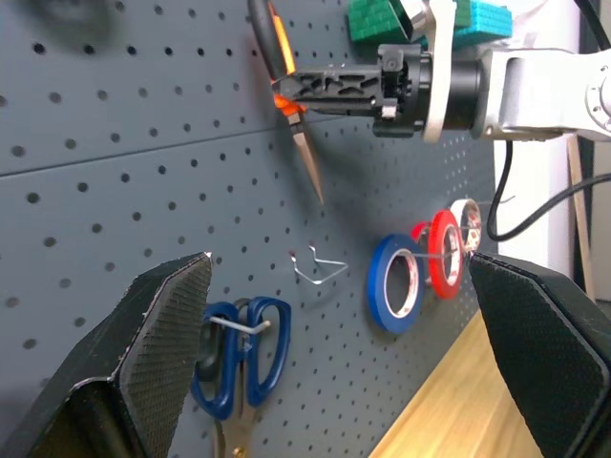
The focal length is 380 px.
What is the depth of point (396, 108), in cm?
25.4
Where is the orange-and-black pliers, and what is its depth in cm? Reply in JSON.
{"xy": [270, 32], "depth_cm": 26.6}
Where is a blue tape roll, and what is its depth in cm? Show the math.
Position in the image: (397, 245)
Opposite edges: (395, 235), (395, 333)
Apparent span = 333 - 235 = 98 px
True span ~ 11.1 cm
Distance = focal length * true span / apparent span = 380 * 11.1 / 98 = 43.0 cm
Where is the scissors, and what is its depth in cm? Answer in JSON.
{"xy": [241, 393], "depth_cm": 27.2}
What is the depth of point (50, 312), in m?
0.21
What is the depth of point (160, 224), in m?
0.25
